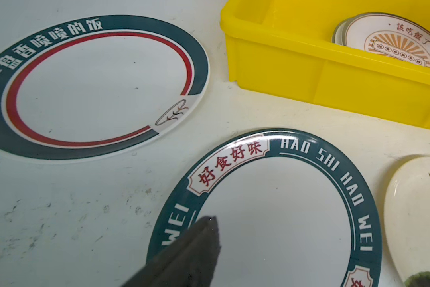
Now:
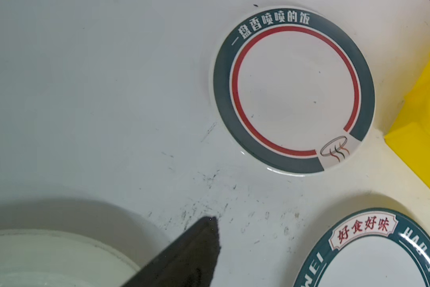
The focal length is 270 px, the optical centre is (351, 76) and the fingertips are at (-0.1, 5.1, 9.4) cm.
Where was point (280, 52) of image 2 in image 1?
[73, 65]
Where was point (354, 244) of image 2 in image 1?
[226, 179]
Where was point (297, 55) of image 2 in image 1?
[98, 59]
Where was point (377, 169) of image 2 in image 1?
[238, 113]
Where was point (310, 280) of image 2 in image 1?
[177, 232]
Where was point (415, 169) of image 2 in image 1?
[279, 93]
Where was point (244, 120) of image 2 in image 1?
[40, 139]
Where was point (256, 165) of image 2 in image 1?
[74, 171]
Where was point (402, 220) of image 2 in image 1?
[272, 133]
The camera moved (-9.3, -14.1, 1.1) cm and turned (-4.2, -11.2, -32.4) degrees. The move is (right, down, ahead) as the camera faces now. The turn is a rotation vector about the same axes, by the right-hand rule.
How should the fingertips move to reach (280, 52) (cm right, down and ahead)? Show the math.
Same point in image 1: (73, 65)
Lens distortion: small
Without the rotation = (73, 65) rotated by (4.2, 11.2, 32.4) degrees = (203, -67)
Disparity in y = -67 - 52 = -119 px
Pixels from centre = -67 - 76 = -143 px
Depth = (focal length * move down - pixels from centre * move ahead) / disparity = (270 * (-14.1) - (-143) * 1.1) / (-119) = (-3807 - (-157.3)) / (-119) = -3649.7 / (-119) = 30.7 cm
Right of the camera: about -8.0 cm
Down from the camera: about -2.5 cm
Offset = (right, down, depth) - fingertips = (-8.0, -2.5, 30.7) - (-0.1, 5.1, 9.4) = (-7.9, -7.6, 21.3) cm
Would the fingertips close on that exact spot? no
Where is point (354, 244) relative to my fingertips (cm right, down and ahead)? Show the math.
Same point in image 1: (226, 179)
Lens distortion: small
Without the rotation = (226, 179) rotated by (4.2, 11.2, 32.4) degrees = (258, 90)
Disparity in y = 90 - 244 = -154 px
Pixels from centre = 90 - 76 = 14 px
Depth = (focal length * move down - pixels from centre * move ahead) / disparity = (270 * (-14.1) - 14 * 1.1) / (-154) = (-3807 - 15.4) / (-154) = -3822.4 / (-154) = 24.8 cm
Right of the camera: about 0.3 cm
Down from the camera: about 14.4 cm
Offset = (right, down, depth) - fingertips = (0.3, 14.4, 24.8) - (-0.1, 5.1, 9.4) = (0.4, 9.3, 15.4) cm
Would the fingertips close on that exact spot? no
